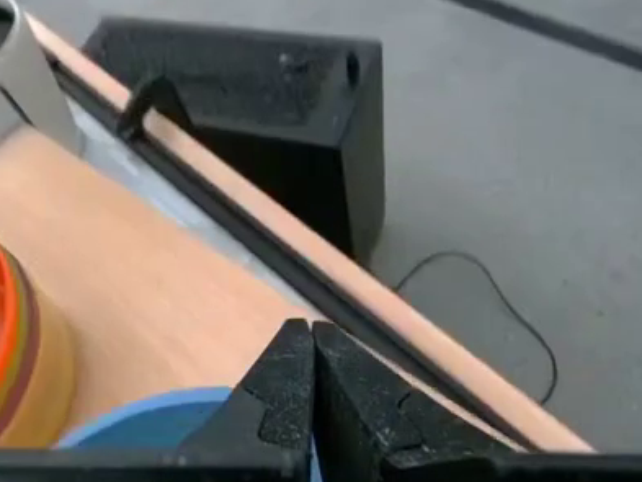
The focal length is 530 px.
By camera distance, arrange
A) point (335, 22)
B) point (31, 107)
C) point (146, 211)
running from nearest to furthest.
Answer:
point (146, 211)
point (31, 107)
point (335, 22)

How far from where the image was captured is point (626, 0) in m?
1.740

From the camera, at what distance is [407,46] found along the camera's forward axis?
1.735m

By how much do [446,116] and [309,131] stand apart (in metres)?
0.826

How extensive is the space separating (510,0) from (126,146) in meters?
1.676

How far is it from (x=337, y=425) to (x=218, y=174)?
0.406 meters

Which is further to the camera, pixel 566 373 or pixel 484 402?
pixel 566 373

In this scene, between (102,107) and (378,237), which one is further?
(378,237)

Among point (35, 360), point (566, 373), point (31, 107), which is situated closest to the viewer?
point (35, 360)

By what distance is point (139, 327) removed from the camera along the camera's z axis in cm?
23.2

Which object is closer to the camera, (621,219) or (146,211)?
(146,211)

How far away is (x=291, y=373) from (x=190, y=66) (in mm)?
982

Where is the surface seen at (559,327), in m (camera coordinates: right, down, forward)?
(0.527, 0.195, 1.240)

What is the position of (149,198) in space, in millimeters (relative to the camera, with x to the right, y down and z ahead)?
(-153, -38, 454)

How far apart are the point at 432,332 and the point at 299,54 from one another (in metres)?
0.693

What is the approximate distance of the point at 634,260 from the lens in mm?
1306

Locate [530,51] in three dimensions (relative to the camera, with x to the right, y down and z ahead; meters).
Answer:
(0.621, -0.570, 1.675)

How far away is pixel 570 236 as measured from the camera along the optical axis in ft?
4.432

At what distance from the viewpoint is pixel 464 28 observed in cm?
175.2

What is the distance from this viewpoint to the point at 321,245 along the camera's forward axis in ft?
1.377

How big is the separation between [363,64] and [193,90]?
30.2 centimetres

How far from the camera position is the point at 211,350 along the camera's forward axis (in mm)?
224

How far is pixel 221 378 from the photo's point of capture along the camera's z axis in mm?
218
